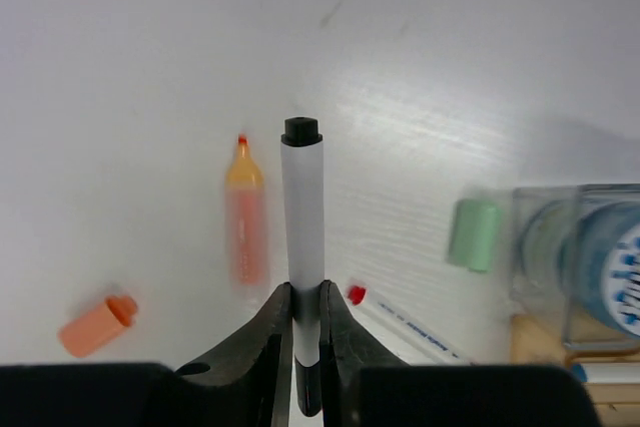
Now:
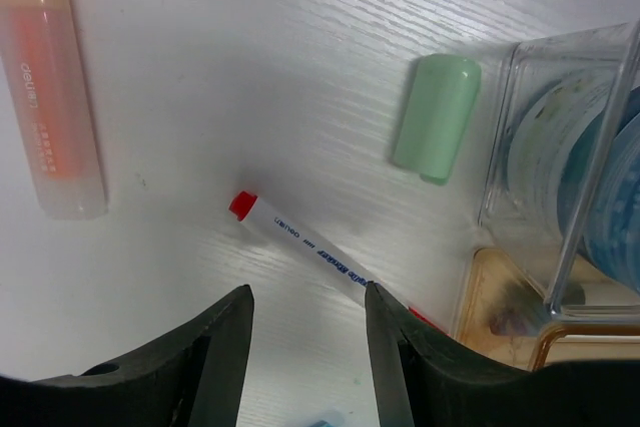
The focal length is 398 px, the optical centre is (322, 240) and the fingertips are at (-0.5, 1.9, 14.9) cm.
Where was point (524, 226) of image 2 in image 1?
[541, 296]
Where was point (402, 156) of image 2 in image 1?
[455, 258]
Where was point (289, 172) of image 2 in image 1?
[384, 272]
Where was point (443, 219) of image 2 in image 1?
[487, 296]
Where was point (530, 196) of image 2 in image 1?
[541, 277]
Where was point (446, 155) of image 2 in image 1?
[484, 256]
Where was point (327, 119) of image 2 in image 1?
[405, 238]
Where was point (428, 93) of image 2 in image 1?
[469, 222]
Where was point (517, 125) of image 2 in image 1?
[524, 236]
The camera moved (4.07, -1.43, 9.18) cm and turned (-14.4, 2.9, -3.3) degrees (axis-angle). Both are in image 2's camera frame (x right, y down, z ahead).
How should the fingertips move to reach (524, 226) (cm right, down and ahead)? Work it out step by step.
Same point in image 1: (541, 296)
Lens distortion: small
With the camera's turn undone = (541, 296) rotated by (14.4, -2.9, 3.3) degrees = (513, 207)
Disparity in y = 207 - 226 = -19 px
Pixels from centre = 207 - 240 = -33 px
Depth = (focal length × move down - pixels from centre × move ahead) / disparity = (398 × (-1.43) - (-33) × 9.18) / (-19) = (-569.14 - (-302.94)) / (-19) = -266.2 / (-19) = 14.0 cm
Right of the camera = (x - centre x) × depth / focal length = (524 - 322) × 14.0 / 398 = 7.1 cm
Down from the camera = (y - centre y) × depth / focal length = (226 - 240) × 14.0 / 398 = -0.5 cm
From the fingertips = (right, down, depth) - fingertips = (7.1, -0.5, 14.0) - (-0.5, 1.9, 14.9) = (7.6, -2.4, -0.9) cm
Would closing now pinch that exact spot? no
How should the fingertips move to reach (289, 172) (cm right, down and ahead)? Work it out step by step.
Same point in image 1: (384, 272)
Lens distortion: small
With the camera's turn undone = (384, 272) rotated by (14.4, -2.9, 3.3) degrees = (365, 174)
Disparity in x = 365 - 289 = 76 px
Pixels from centre = 365 - 322 = 43 px
Depth = (focal length × move right - pixels from centre × move ahead) / disparity = (398 × 4.07 - 43 × 9.18) / 76 = (1619.86 - 394.74) / 76 = 1225.12 / 76 = 16.1 cm
Right of the camera = (x - centre x) × depth / focal length = (289 - 322) × 16.1 / 398 = -1.3 cm
Down from the camera = (y - centre y) × depth / focal length = (172 - 240) × 16.1 / 398 = -2.8 cm
From the fingertips = (right, down, depth) - fingertips = (-1.3, -2.8, 16.1) - (-0.5, 1.9, 14.9) = (-0.8, -4.7, 1.2) cm
Would closing now pinch that exact spot? no
